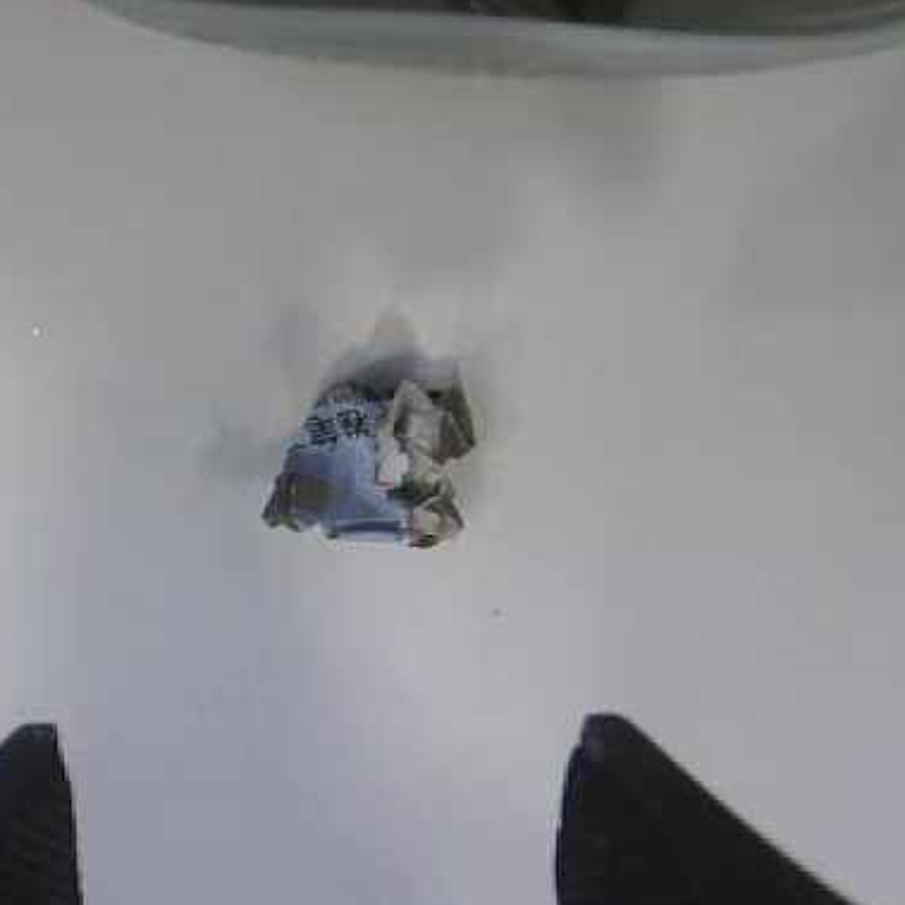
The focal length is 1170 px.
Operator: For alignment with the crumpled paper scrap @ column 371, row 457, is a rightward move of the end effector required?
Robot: yep
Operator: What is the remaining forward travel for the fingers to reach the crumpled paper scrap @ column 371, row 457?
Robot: about 4.4 in
